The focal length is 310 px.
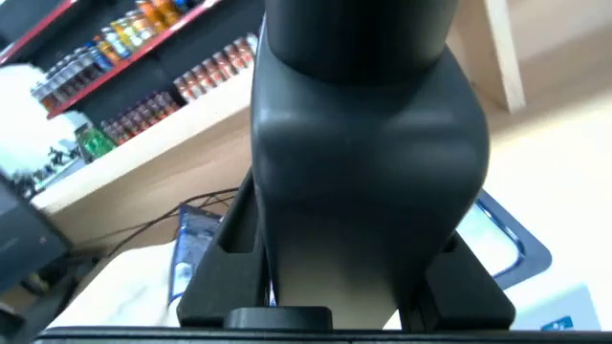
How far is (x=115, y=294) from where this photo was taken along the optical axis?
0.348 metres

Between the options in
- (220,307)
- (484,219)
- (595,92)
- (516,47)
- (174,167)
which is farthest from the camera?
(174,167)

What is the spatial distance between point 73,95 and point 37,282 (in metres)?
1.689

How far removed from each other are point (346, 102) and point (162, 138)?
436 millimetres

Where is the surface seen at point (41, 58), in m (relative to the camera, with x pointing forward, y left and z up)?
(1.927, 1.622, 0.705)

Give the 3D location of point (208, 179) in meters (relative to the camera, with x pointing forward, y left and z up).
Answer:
(0.594, 0.180, -0.013)

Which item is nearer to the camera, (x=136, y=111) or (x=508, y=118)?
(x=508, y=118)

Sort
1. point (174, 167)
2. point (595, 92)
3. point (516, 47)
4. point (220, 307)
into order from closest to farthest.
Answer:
point (220, 307), point (595, 92), point (516, 47), point (174, 167)

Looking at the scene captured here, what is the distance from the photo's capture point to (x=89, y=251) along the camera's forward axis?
2.317 ft

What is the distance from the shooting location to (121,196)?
626 millimetres

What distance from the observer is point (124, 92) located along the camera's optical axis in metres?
2.058

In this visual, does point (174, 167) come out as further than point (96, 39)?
No

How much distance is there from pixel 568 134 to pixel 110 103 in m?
2.412

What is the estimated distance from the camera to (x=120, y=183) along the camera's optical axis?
606 millimetres

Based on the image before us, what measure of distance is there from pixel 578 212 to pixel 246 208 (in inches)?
11.63

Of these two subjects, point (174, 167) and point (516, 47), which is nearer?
point (516, 47)

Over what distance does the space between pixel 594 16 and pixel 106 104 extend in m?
2.419

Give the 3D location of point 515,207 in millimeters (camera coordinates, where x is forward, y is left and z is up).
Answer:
(289, -196, -33)

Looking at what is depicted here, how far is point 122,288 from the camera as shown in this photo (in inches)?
14.13

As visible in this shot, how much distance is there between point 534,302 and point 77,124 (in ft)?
8.848

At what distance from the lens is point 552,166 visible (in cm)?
30.1

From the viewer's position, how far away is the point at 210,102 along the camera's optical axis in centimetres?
44.2

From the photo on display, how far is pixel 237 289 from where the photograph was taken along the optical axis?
73 mm
